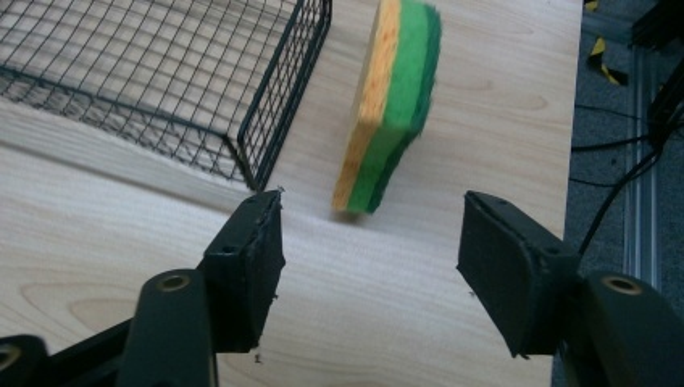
distance camera pixel [400, 212]
Give it in cm. Tell me briefly. It's about 21.8 centimeters away.
what is distance of pixel [420, 65] to the camera
Give it in cm. Tell me briefly. Roughly 13.2 centimeters from the viewpoint.
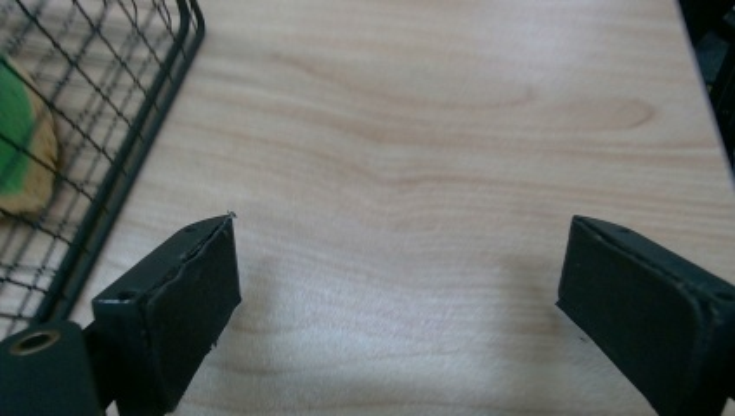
distance camera pixel [638, 47]
Give it in cm. Tell me briefly. It's about 14.7 centimeters away.
what is distance of pixel [595, 354] to the camera
Give it in cm. Tell me briefly. Roughly 9.8 centimeters from the viewpoint.
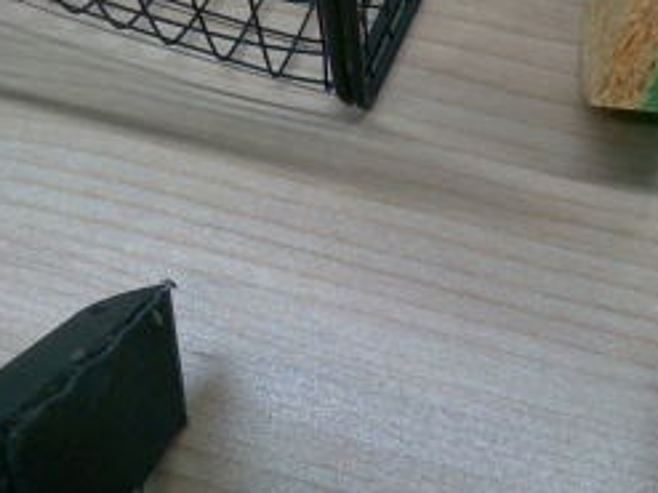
distance camera pixel [9, 33]
Give it in cm. Tell me briefly. It's about 15.0 centimeters away.
what is distance of pixel [302, 427] to the camera
Give it in cm. Tell me briefly. Roughly 9.4 centimeters from the viewpoint.
